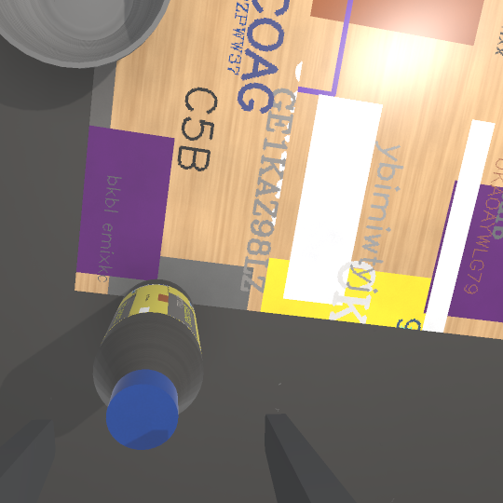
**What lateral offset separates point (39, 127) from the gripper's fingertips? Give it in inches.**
Something like 3.6 in left.

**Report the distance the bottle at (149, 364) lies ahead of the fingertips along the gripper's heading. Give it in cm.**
5.2 cm from the fingertips.

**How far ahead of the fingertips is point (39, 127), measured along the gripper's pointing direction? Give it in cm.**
Around 15.8 cm to go.

